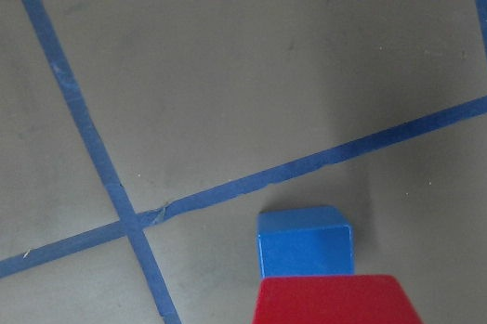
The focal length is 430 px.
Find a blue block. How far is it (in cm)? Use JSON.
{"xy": [302, 241], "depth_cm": 22.2}
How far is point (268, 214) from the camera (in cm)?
26.1
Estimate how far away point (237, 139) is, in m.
0.256
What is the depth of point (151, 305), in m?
0.275
